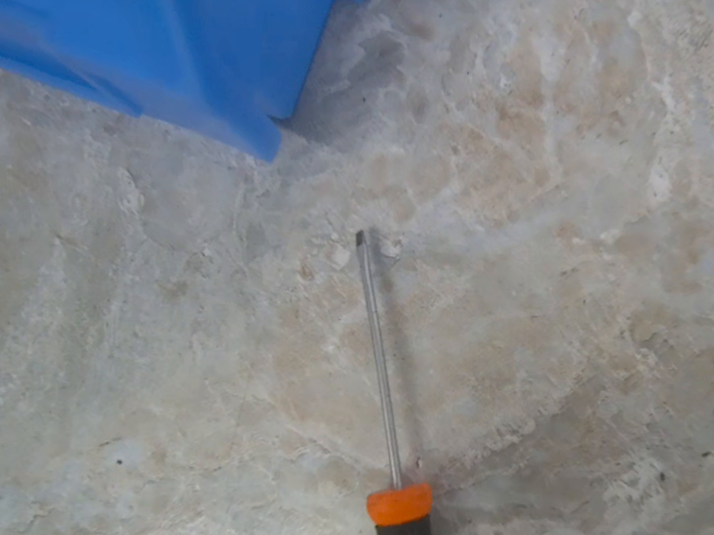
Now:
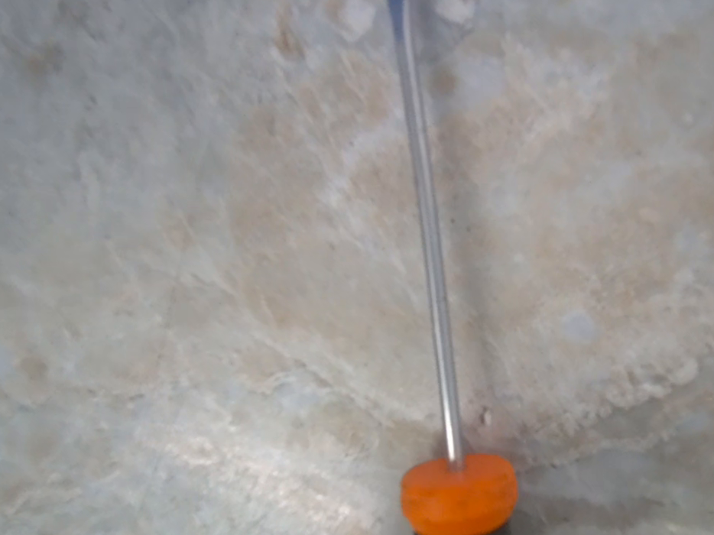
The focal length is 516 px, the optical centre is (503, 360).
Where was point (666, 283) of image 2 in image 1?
[512, 378]
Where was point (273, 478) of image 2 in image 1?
[297, 511]
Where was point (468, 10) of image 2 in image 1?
[397, 250]
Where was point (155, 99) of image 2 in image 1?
[235, 304]
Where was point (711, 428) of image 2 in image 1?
[546, 458]
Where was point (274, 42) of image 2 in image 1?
[298, 272]
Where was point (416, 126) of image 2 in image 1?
[372, 308]
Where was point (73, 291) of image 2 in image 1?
[185, 410]
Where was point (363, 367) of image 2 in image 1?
[348, 440]
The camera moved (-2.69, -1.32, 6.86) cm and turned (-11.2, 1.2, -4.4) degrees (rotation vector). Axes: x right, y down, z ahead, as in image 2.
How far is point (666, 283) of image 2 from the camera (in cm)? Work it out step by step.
In image 1: (512, 378)
Lens distortion: small
Without the rotation = (512, 378) rotated by (11.2, -1.2, 4.4) degrees = (504, 277)
Disparity in x = 504 - 666 = -162 px
Pixels from centre = 504 - 503 = 1 px
Depth = (focal length * move right - pixels from centre * move ahead) / disparity = (516 * (-2.69) - 1 * 6.86) / (-162) = (-1388.04 - 6.86) / (-162) = -1394.9 / (-162) = 8.6 cm
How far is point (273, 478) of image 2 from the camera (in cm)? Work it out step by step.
In image 1: (297, 511)
Lens distortion: small, but non-square pixels can throw off triangulation
Depth: about 9.5 cm
